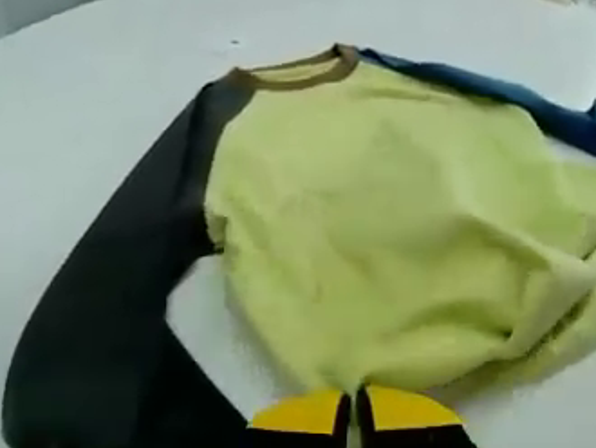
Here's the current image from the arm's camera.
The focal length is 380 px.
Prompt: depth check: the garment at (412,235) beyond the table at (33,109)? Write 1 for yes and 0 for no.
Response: 0

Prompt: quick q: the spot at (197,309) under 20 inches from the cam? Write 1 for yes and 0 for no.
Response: 1

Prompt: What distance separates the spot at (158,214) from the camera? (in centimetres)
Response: 22.5

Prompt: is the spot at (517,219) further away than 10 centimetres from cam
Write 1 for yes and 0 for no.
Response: 1

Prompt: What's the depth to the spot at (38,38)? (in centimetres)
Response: 56.0

